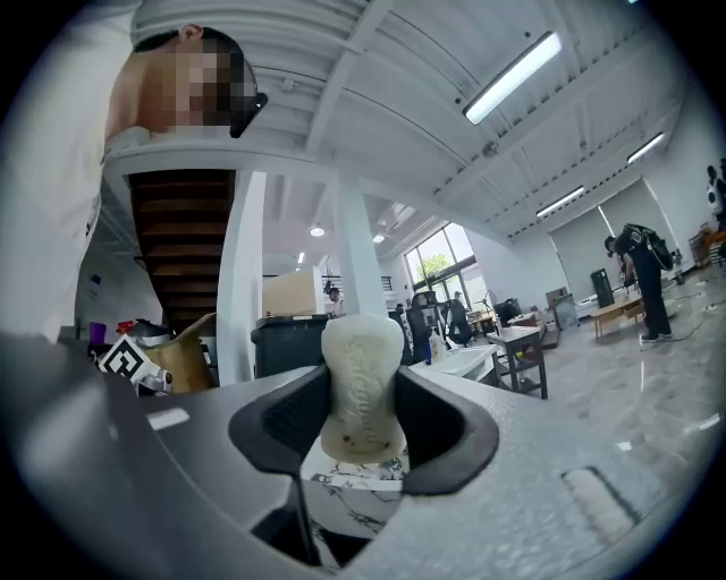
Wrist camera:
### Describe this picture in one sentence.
A fisheye view shows a gripper holding a pale, waisted bar with raised lettering in a bright white workshop, with a person close by on the left and others working in the background.

### What's the range from the camera to the surface at (379, 177)? (Unit: centimetres) Just the number.
171

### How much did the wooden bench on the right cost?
Can't tell from the photo.

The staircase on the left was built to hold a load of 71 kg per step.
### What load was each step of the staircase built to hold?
Each step was built to hold 71 kg.

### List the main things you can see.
Gripper, pale bar, people, staircase, cardboard box, dark bin, tables, windows, ceiling lights.

